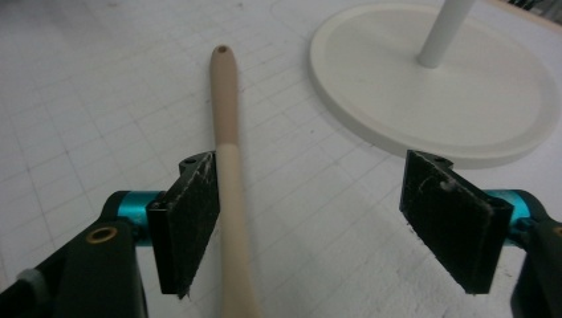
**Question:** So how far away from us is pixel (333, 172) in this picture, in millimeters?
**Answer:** 194 millimeters

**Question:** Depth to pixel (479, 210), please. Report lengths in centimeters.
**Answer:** 6.7 centimeters

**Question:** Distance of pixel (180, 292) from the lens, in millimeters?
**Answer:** 73 millimeters

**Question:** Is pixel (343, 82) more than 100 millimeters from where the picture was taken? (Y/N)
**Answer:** Y

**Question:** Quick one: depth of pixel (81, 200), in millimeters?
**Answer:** 175 millimeters

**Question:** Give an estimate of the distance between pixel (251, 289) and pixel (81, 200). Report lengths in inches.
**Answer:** 4.6 inches

